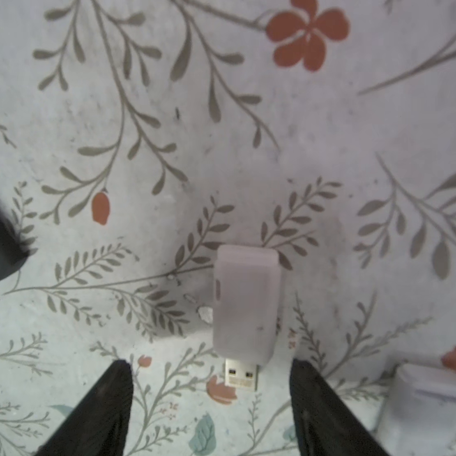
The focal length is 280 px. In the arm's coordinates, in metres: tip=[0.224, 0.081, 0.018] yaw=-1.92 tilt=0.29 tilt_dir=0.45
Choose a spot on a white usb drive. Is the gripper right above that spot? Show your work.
White usb drive: at (246, 304)
Where the gripper would land: (218, 356)
Offset right in the image ≈ 0.010 m
Offset up in the image ≈ 0.027 m
Image right, in the arm's axes = (cos(yaw), sin(yaw)) = (cos(-1.92), sin(-1.92)) = (-0.342, -0.940)
Image up, in the arm's axes = (-sin(yaw), cos(yaw)) = (0.940, -0.342)
Move = offset right × image right + offset up × image up = 0.010 × (-0.342, -0.940) + 0.027 × (0.940, -0.342) = (0.022, -0.019) m
Goal = tip + move = (0.224, 0.081) + (0.022, -0.019) = (0.246, 0.062) m
Length of the move = √(0.022² + (-0.019)²) = 0.029 m
Lined up (within 0.02 m)? 0.029 ≥ 0.02, so no
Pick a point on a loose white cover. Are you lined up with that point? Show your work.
Loose white cover: at (424, 401)
Where the gripper would land: (218, 356)
Offset right in the image ≈ 0.065 m
Offset up in the image ≈ 0.002 m
Image right, in the arm's axes = (cos(yaw), sin(yaw)) = (cos(-1.92), sin(-1.92)) = (-0.342, -0.940)
Image up, in the arm's axes = (-sin(yaw), cos(yaw)) = (0.940, -0.342)
Move = offset right × image right + offset up × image up = 0.065 × (-0.342, -0.940) + 0.002 × (0.940, -0.342) = (-0.020, -0.062) m
Goal = tip + move = (0.224, 0.081) + (-0.020, -0.062) = (0.204, 0.019) m
Length of the move = √((-0.020)² + (-0.062)²) = 0.065 m
Lined up (within 0.02 m)? 0.065 ≥ 0.02, so no
